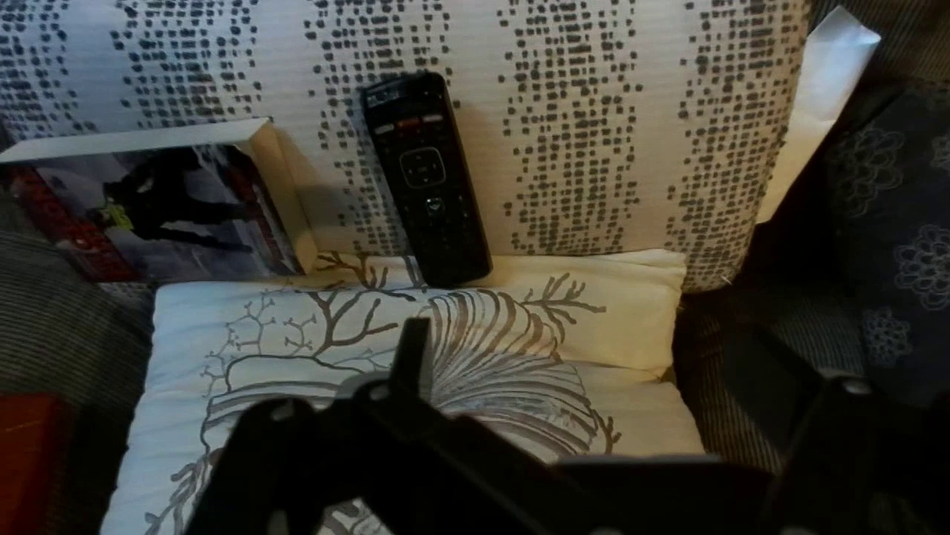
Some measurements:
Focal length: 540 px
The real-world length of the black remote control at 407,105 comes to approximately 0.151 m.
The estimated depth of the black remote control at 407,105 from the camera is 0.324 m.
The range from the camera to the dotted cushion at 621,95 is 0.360 m.
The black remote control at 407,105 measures 0.053 m across.
